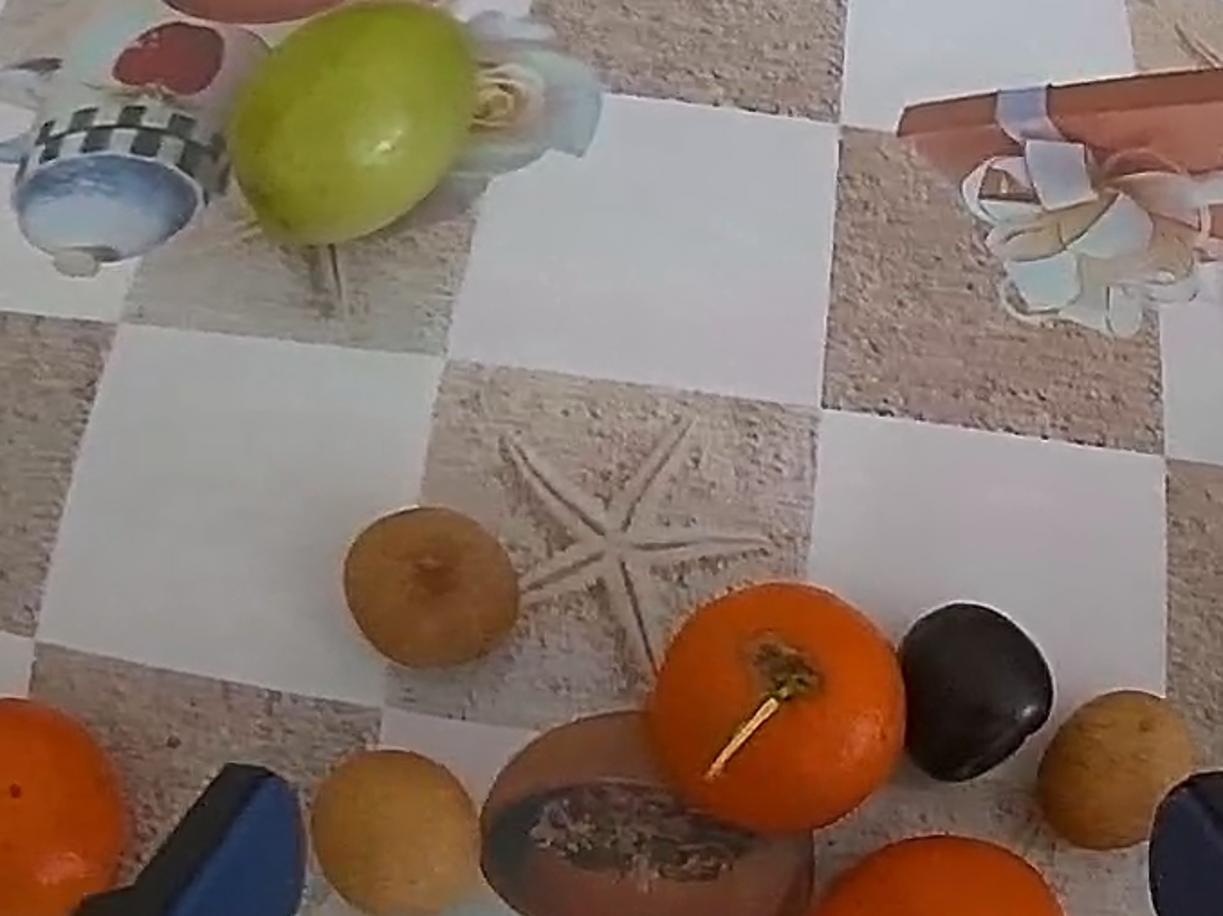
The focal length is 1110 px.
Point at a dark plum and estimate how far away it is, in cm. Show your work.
Pixel: (971, 693)
Edge pixels: (971, 603), (983, 774)
Span in pixels = √((983 - 971)² + (774 - 603)²) = 171 px
True span ≈ 2.6 cm
Depth = focal length · true span / span in pixels = 1110 · 2.6 / 171 = 16.9 cm
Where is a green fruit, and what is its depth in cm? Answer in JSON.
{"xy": [352, 119], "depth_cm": 16.9}
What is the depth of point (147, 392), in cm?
18.3
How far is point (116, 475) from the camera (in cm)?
17.7
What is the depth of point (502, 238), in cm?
19.9
